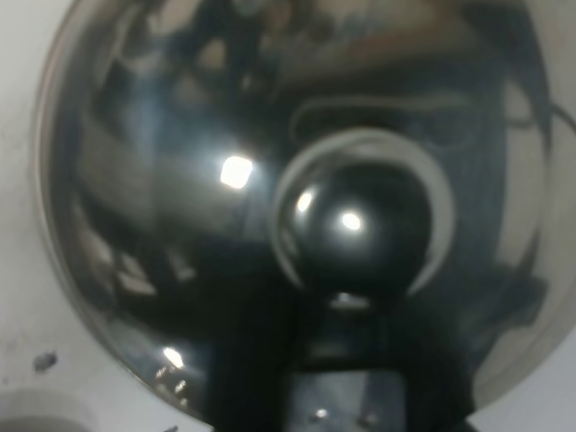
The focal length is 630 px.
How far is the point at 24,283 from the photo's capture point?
23.6cm

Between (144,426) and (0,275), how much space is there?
136 millimetres

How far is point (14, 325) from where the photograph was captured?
24.4cm

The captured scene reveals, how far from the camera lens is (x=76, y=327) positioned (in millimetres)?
263

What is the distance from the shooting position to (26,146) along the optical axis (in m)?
0.205

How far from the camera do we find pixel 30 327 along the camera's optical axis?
249mm

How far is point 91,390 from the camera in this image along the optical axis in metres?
0.289

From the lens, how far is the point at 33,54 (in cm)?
19.0

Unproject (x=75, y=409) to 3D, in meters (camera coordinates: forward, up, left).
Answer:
(0.289, -0.087, 0.095)

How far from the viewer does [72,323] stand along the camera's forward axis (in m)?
0.261

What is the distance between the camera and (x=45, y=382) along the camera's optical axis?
26.9 centimetres

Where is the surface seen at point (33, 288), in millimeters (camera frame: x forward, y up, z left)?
(239, -27, 93)

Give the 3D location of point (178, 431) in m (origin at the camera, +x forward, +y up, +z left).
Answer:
(0.349, -0.117, 0.060)

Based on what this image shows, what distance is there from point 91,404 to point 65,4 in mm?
184
